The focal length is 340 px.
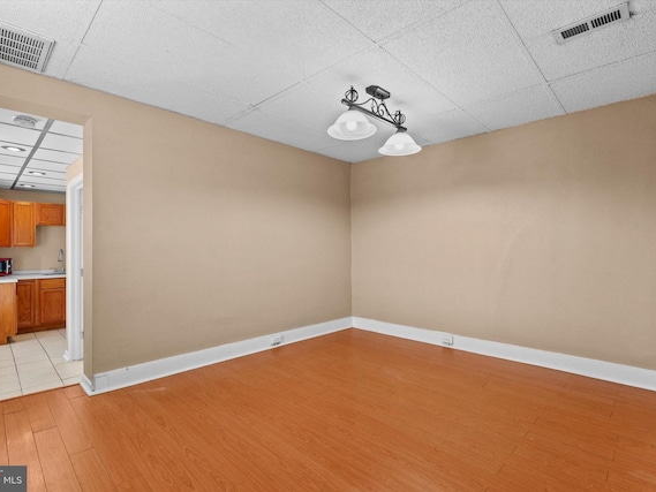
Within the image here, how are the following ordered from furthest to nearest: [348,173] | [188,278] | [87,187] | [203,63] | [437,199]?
[348,173]
[437,199]
[188,278]
[87,187]
[203,63]

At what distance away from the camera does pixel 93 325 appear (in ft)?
9.80

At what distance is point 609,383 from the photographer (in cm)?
338

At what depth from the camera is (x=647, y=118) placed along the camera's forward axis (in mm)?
3300

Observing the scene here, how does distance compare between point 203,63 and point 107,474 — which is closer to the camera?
point 107,474

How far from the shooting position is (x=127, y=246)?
320cm

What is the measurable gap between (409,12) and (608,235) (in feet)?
9.84

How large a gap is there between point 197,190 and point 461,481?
3.45 metres

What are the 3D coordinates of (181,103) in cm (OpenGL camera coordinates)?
(-145, 141, -330)

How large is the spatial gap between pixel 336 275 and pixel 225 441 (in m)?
3.36

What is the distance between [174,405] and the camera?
2819 mm

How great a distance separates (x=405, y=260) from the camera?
5.03 metres

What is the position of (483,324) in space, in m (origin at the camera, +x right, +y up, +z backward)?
(1.92, -0.97, -4.27)

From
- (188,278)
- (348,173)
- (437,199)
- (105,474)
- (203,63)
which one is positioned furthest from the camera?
(348,173)

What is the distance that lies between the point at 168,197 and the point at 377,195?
3096 millimetres

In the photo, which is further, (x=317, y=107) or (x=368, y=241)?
(x=368, y=241)

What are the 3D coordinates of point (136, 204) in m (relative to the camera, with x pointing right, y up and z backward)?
(-1.88, 0.41, -3.27)

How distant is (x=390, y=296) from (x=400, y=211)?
1295 mm

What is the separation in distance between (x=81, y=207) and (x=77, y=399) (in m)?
2.32

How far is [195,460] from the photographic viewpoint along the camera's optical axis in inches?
83.0

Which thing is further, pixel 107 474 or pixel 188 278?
pixel 188 278

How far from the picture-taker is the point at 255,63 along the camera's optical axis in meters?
2.63

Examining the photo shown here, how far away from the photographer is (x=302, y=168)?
196 inches
